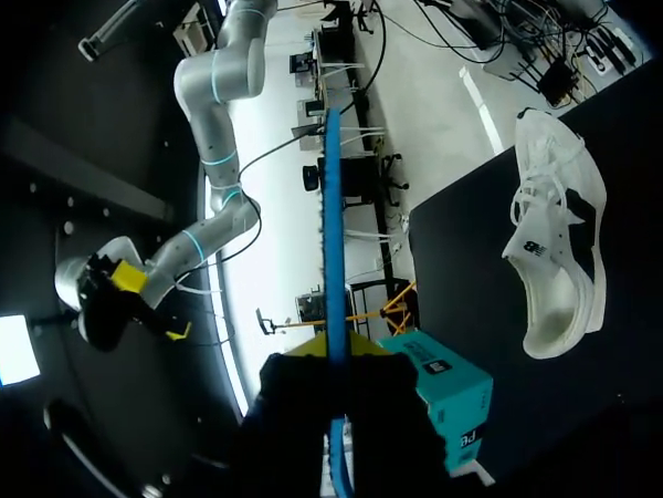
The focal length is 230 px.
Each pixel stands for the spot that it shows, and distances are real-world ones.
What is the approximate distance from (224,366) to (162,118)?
4.09 metres

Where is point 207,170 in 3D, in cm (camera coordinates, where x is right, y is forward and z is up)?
(-31.4, 50.4, 19.6)

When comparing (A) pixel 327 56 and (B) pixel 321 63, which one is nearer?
(B) pixel 321 63

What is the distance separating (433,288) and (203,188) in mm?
3286

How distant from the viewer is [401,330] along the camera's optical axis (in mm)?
2532

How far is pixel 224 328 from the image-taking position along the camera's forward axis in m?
2.92

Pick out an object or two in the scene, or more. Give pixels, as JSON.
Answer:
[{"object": "insole", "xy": [333, 210]}, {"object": "sneaker", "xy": [558, 266]}]

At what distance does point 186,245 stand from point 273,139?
3.33 metres

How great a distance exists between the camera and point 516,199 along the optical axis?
19.1 centimetres

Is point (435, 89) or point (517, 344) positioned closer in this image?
point (517, 344)

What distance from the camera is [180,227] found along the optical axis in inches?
115.64

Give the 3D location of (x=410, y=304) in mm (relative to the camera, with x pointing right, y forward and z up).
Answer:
(930, 2585, -658)

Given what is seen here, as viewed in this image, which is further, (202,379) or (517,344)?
(202,379)

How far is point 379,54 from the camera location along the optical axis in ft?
7.13

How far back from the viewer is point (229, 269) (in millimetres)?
3158

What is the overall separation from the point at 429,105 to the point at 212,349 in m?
3.94

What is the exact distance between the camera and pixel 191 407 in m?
2.40

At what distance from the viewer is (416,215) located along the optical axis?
680 mm
